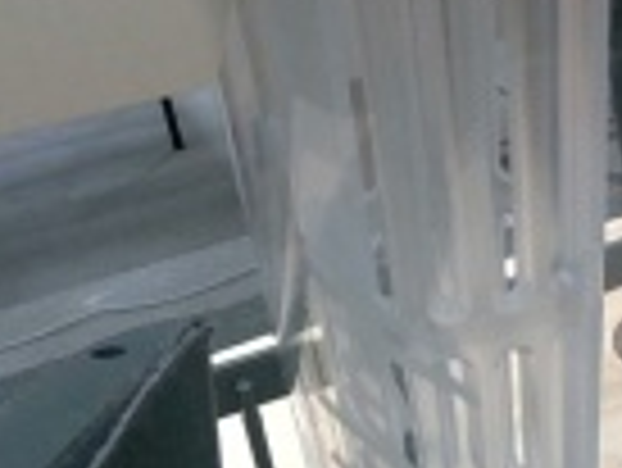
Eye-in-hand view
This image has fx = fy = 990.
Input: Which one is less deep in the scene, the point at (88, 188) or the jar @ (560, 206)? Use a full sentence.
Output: Looking at the point at (88, 188) and the jar @ (560, 206), what sits nearer the lens is the jar @ (560, 206).
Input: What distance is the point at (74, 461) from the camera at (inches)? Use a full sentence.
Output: The point at (74, 461) sits 3.0 in from the camera.
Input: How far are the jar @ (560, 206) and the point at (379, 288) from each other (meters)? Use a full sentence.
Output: The direct distance between the jar @ (560, 206) and the point at (379, 288) works out to 0.022 m.
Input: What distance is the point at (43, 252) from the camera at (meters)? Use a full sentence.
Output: The camera is separated from the point at (43, 252) by 1.882 m.
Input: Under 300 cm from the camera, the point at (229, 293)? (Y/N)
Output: Y
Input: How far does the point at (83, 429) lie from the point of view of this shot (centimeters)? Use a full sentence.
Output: Along the camera's viewing axis, the point at (83, 429) is 8.0 cm out.
